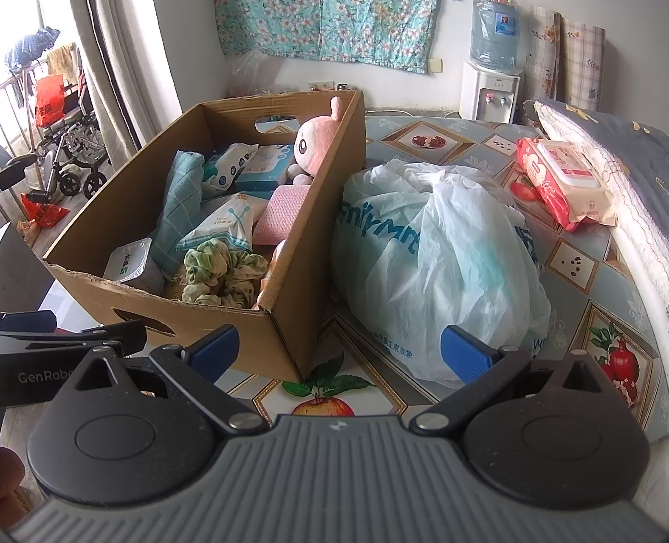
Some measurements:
Prompt: How far off is the red wipes pack near (559, 182) from the pink plush toy near (313, 139)? Tell me briefly.
Response: Just about 13 inches.

Prompt: Depth of the white plastic bag near (436, 258) from the viewer? Answer in a sentence.
Response: The camera is 8 inches from the white plastic bag near (436, 258).

Prompt: Between point (235, 343) and the green scrunched cloth near (219, 270), how far is it? Tell me briefly.
Response: Straight line: 7 inches.

Prompt: Say how far the cardboard box near (300, 232) is from point (195, 30). Answer in a sentence.
Response: My estimate is 71 inches.

